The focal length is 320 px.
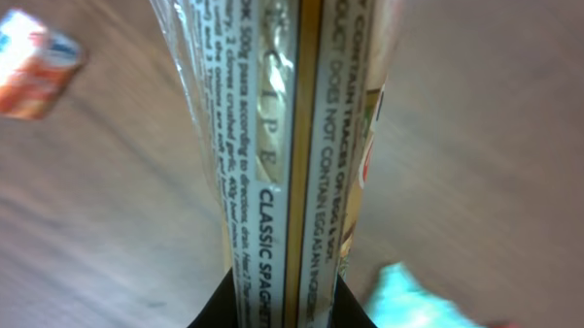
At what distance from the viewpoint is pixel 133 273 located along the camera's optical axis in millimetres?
262

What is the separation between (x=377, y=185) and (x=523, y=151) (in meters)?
0.135

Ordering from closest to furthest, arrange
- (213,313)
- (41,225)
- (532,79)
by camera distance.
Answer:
(213,313) → (41,225) → (532,79)

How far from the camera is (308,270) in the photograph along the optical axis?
0.069 m

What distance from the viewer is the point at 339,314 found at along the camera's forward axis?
6.2 centimetres

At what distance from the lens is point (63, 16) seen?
0.871 feet

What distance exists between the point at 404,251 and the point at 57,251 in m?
0.293

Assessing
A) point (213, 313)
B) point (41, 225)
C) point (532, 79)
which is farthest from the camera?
point (532, 79)

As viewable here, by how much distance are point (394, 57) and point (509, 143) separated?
12.7 centimetres

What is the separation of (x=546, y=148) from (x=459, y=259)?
126 millimetres

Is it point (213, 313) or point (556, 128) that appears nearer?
point (213, 313)

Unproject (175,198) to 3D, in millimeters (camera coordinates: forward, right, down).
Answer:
(265, -98, 29)

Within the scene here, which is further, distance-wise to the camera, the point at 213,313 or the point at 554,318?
the point at 554,318

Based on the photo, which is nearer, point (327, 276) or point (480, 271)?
point (327, 276)

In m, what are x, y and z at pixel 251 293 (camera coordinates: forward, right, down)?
(0.072, -0.009, 0.030)

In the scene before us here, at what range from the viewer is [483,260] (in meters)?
0.274

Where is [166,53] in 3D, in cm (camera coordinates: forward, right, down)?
(26.8, -10.8, -9.5)

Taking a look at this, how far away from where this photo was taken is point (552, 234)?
277mm

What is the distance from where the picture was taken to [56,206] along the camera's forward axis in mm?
261

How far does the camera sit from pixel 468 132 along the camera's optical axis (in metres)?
0.277

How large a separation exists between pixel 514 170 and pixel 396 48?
0.150m

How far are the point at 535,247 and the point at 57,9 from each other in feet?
1.524

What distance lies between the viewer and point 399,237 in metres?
0.271
